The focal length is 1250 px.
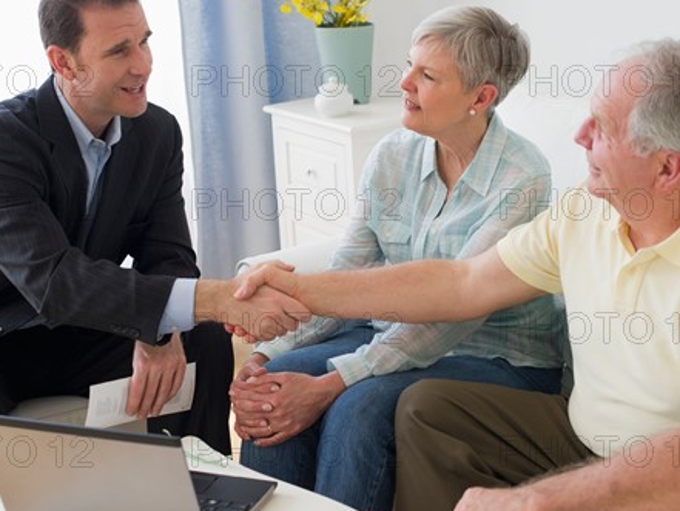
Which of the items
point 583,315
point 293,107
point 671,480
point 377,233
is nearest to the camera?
point 671,480

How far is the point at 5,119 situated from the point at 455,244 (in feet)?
3.08

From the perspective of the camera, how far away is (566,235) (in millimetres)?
2126

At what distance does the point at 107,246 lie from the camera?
8.80 ft

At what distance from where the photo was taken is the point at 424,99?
2425 mm

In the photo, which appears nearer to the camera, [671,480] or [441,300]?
[671,480]

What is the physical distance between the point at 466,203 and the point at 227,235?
175 cm

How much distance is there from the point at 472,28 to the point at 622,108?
21.8 inches

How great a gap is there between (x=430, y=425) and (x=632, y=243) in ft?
1.51

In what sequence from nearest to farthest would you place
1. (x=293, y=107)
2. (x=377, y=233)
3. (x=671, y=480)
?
(x=671, y=480), (x=377, y=233), (x=293, y=107)

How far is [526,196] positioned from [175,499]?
3.25 feet

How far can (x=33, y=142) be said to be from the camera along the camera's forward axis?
2.52 m

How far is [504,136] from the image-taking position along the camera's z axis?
246 cm

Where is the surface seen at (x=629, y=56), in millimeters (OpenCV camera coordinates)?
(452, -310, 1947)

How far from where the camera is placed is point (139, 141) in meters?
2.71

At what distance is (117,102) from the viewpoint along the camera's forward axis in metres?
2.57

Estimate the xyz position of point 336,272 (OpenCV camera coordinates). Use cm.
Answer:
(-1, 3, 247)

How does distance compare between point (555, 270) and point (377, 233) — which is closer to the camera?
point (555, 270)

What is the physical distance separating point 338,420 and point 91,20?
95cm

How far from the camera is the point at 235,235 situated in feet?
13.5

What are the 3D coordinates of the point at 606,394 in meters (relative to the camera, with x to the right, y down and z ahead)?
(0.44, 0.23, 2.05)

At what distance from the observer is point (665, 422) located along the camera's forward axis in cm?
196
